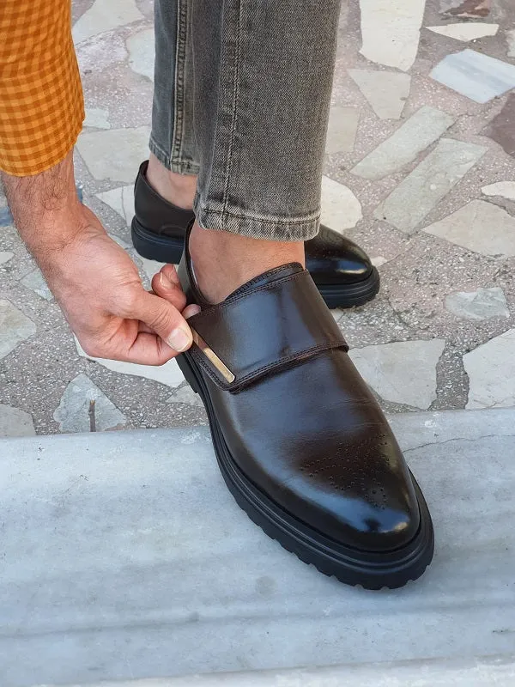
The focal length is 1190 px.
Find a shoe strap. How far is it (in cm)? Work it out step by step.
Pixel: (263, 331)
Endpoints: (193, 357), (327, 309)
Size in the image = √((327 - 193)² + (357 - 309)²) = 142 px
True size ≈ 11.4 cm
Distance from the camera = focal length × true size / size in the image = 1190 × 11.4 / 142 = 95.5 cm
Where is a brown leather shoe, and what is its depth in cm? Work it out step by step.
Pixel: (303, 432)
Endpoints: (184, 249), (393, 586)
Size in the image = √((393 - 184)² + (586 - 249)²) = 397 px
True size ≈ 31.0 cm
Distance from the camera = focal length × true size / size in the image = 1190 × 31.0 / 397 = 92.9 cm
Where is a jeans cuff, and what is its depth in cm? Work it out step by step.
Pixel: (258, 224)
Endpoints: (196, 217), (318, 231)
Size in the image = √((318 - 196)² + (231 - 217)²) = 123 px
True size ≈ 9.6 cm
Distance from the camera = focal length × true size / size in the image = 1190 × 9.6 / 123 = 92.9 cm
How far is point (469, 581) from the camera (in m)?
0.911
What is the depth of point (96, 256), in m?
0.954
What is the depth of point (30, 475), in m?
1.009
